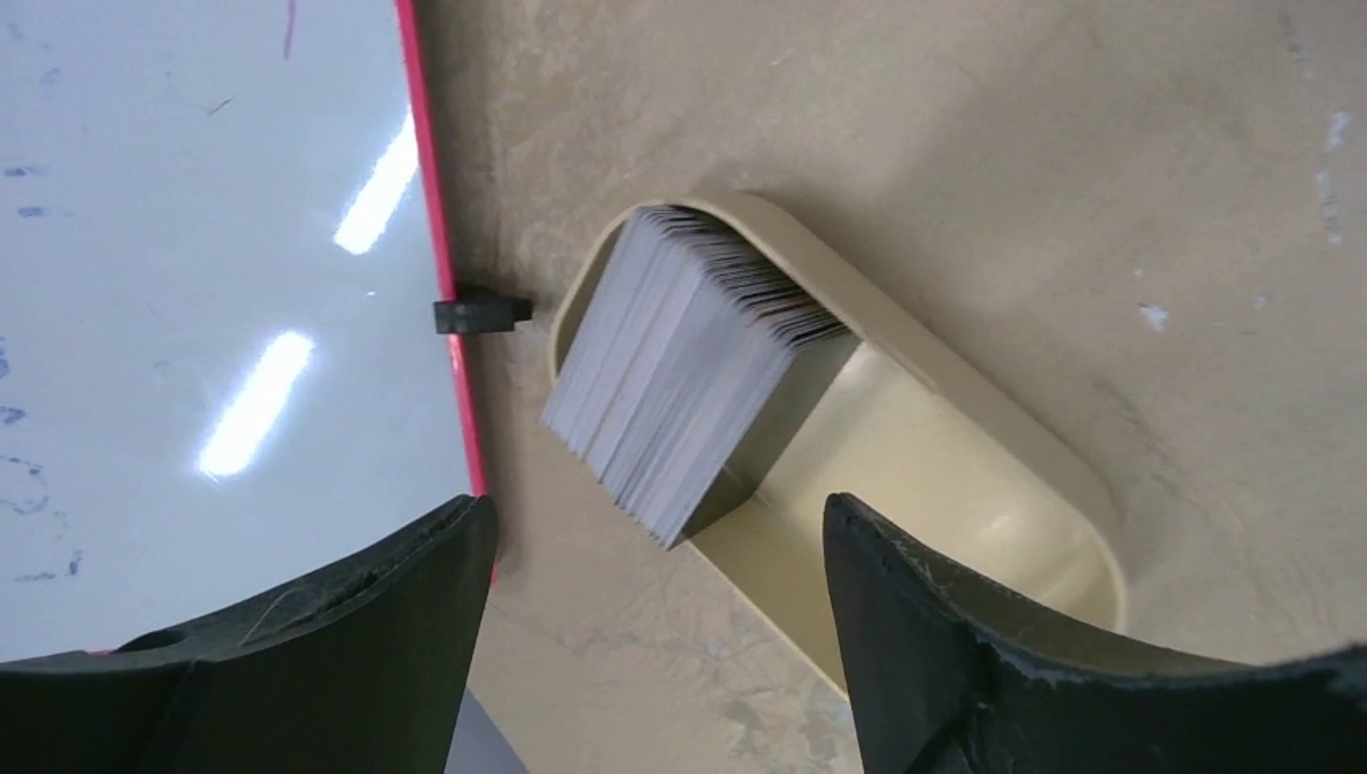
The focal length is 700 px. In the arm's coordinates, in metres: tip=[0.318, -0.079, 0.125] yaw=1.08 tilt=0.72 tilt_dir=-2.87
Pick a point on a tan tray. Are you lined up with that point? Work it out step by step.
Tan tray: at (908, 436)
Spot straight below the gripper: (790, 412)
Offset right in the picture ≈ 0.026 m
Offset up in the picture ≈ -0.017 m
Picture right, in the arm's axes = (cos(yaw), sin(yaw)) = (cos(1.08), sin(1.08)) = (0.471, 0.882)
Picture up, in the arm's axes = (-sin(yaw), cos(yaw)) = (-0.882, 0.471)
Move = offset right × picture right + offset up × picture up = 0.026 × (0.471, 0.882) + (-0.017) × (-0.882, 0.471) = (0.027, 0.015) m
Goal = tip + move = (0.318, -0.079) + (0.027, 0.015) = (0.345, -0.064) m
Distance to move = √(0.027² + 0.015²) = 0.031 m
Lined up (within 0.02 m)? 0.031 ≥ 0.02, so no
